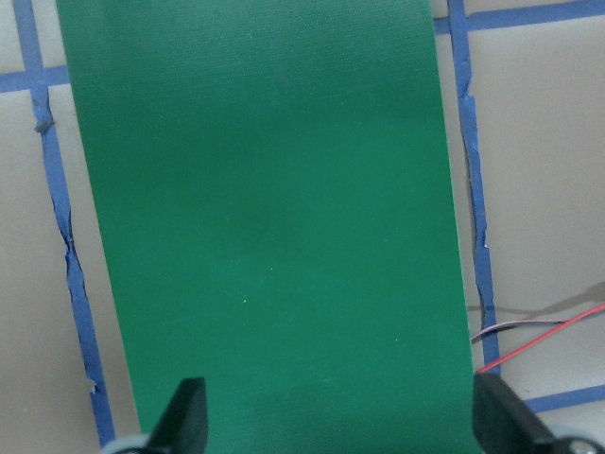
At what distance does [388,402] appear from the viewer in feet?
0.642

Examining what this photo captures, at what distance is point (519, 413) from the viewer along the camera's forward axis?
0.117 m

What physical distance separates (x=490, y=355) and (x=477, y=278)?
49 millimetres

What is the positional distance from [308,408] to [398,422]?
41mm

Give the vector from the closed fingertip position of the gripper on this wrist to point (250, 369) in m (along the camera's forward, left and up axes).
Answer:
(0.031, 0.035, -0.004)

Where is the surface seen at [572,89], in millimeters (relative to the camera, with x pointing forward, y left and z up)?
(258, -158, 81)

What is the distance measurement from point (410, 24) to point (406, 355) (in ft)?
0.460

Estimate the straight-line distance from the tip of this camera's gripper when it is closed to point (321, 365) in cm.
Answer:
3.3

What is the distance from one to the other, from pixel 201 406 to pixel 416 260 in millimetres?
104

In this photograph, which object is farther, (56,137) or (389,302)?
(56,137)

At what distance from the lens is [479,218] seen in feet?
0.862

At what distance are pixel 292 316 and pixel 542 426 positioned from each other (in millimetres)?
103

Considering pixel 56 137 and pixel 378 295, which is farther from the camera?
pixel 56 137

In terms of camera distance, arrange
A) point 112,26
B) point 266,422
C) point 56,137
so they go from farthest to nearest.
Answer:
point 56,137 → point 266,422 → point 112,26

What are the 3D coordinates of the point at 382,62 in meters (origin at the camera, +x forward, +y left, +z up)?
(0.181, -0.032, 0.068)

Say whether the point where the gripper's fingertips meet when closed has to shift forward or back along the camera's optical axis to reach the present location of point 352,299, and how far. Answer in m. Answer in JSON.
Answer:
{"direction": "forward", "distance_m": 0.030}

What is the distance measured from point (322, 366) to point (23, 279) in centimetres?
18.3

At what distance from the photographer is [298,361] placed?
192 millimetres

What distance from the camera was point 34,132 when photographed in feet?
0.804

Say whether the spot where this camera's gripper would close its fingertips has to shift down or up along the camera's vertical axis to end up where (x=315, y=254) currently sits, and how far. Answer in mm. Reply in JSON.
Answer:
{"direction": "up", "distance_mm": 46}

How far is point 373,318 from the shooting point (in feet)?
0.628

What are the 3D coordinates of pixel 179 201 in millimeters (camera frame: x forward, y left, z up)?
(182, 52, 10)

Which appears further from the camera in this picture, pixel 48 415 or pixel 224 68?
pixel 48 415

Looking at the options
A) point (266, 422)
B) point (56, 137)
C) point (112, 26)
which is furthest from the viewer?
point (56, 137)

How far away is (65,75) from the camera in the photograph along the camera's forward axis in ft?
0.798

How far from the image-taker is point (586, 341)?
0.274 m

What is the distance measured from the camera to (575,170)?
263 millimetres
